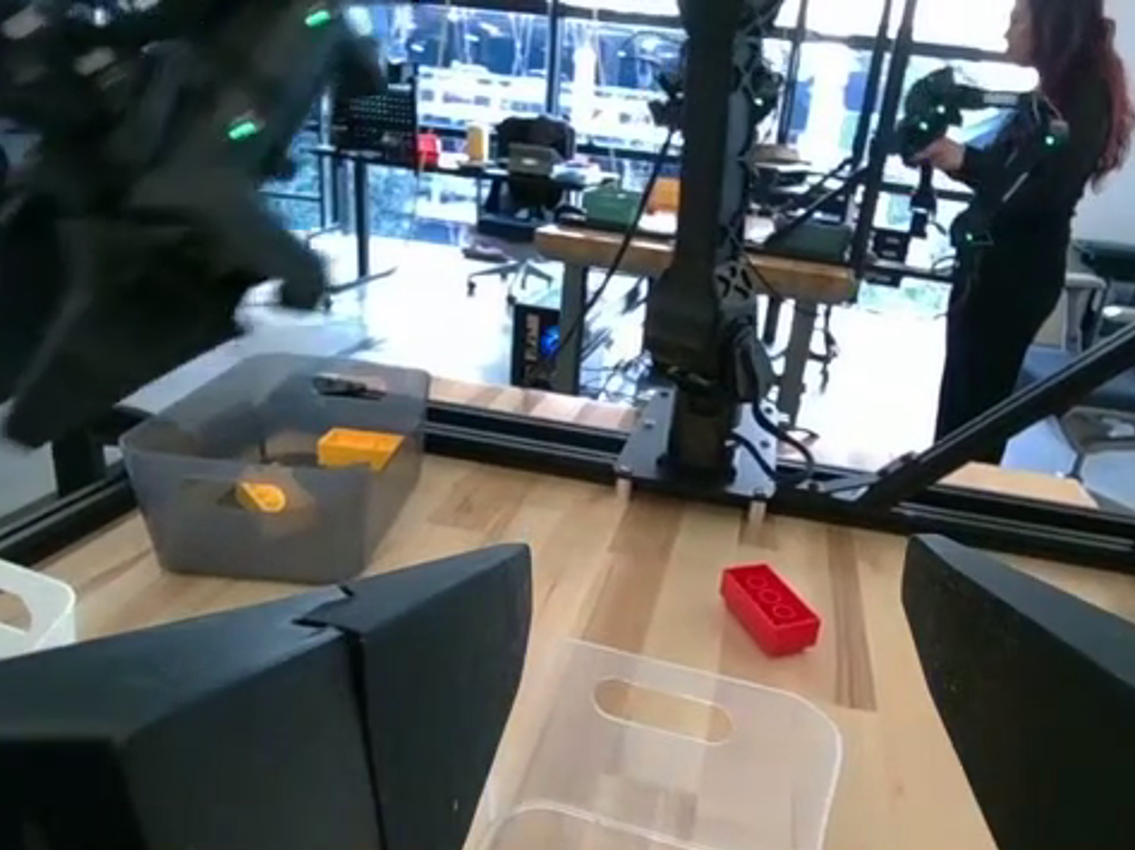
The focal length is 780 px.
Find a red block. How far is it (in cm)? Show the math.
Pixel: (772, 611)
Edge pixels: (730, 568), (803, 647)
Span in the image = sqrt((803 - 730)^2 + (647 - 568)^2) = 108 px
Actual span ≈ 6.8 cm
Distance = focal length * actual span / span in the image = 780 * 6.8 / 108 = 49.1 cm
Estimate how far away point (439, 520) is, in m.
0.560
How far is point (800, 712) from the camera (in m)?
0.296
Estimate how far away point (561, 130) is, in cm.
356.7
